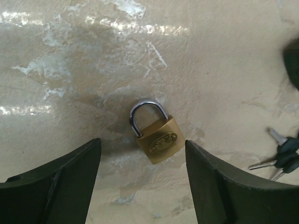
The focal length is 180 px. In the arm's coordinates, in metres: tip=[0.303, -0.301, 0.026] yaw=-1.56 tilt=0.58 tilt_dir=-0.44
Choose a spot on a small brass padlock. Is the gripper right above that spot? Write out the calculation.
Small brass padlock: pixel (158, 138)
Going straight down, the gripper lands at: (141, 141)
Gap right in the picture ≈ 0.014 m
Gap up in the picture ≈ 0.003 m
Picture right, in the arm's axes = (cos(yaw), sin(yaw)) = (cos(-1.56), sin(-1.56)) = (0.011, -1.000)
Picture up, in the arm's axes = (-sin(yaw), cos(yaw)) = (1.000, 0.011)
Move = gap right * picture right + gap up * picture up = 0.014 * (0.011, -1.000) + 0.003 * (1.000, 0.011) = (0.003, -0.014) m
Target = tip + move = (0.303, -0.301) + (0.003, -0.014) = (0.306, -0.315) m
Length of the move = sqrt(0.003^2 + (-0.014)^2) = 0.014 m
Lined up (within 0.02 m)? 0.014 < 0.02, so yes
